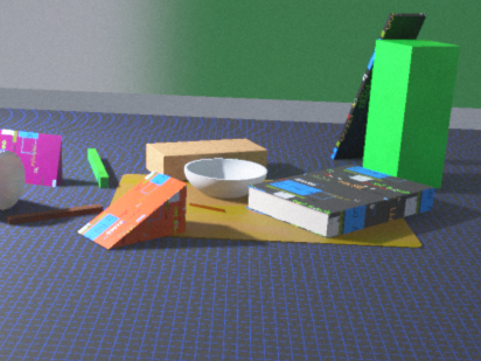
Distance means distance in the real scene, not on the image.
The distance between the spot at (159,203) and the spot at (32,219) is 14 centimetres.
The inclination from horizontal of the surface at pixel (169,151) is 2°.
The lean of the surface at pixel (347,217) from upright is 0°.
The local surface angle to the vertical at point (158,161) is 0°.
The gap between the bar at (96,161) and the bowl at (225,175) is 9 centimetres.
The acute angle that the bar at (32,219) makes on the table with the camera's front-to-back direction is 56°.
